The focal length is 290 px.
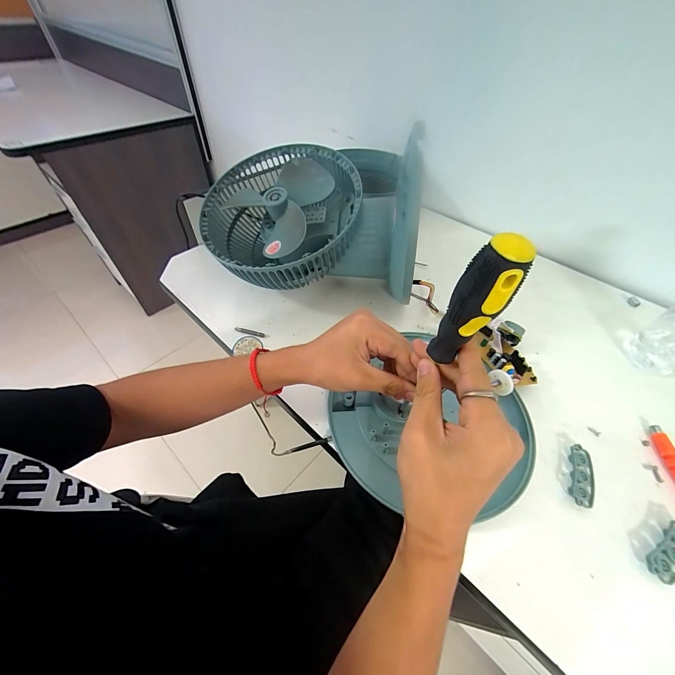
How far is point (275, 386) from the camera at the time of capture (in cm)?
32.8

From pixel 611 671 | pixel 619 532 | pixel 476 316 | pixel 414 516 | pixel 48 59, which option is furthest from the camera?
pixel 48 59

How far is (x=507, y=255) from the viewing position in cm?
14.3

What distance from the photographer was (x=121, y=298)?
157.3 centimetres

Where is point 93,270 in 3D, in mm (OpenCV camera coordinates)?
(-1272, -350, 1528)

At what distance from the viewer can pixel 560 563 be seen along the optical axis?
28.5cm

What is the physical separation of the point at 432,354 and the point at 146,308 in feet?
4.741

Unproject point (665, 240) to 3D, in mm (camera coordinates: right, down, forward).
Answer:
(549, -162, 490)

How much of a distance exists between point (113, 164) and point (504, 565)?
4.734ft

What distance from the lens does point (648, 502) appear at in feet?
1.049

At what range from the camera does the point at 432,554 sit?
7.55 inches

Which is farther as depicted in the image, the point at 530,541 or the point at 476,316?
the point at 530,541

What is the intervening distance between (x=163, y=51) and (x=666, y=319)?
1524mm

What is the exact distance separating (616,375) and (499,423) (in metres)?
0.390

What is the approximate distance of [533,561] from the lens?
285 millimetres

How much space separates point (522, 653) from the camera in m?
0.535

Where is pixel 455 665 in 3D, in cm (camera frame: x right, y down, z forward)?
(29.7, 82.7, 73.8)

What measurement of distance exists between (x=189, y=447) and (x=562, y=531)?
1116 mm

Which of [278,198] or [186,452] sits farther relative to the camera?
[186,452]

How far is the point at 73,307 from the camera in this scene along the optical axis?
1545mm

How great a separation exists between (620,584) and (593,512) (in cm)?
5.9

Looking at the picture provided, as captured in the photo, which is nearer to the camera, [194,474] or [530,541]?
[530,541]

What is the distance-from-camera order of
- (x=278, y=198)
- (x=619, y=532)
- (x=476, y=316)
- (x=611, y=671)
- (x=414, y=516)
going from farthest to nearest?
(x=278, y=198) → (x=619, y=532) → (x=611, y=671) → (x=414, y=516) → (x=476, y=316)
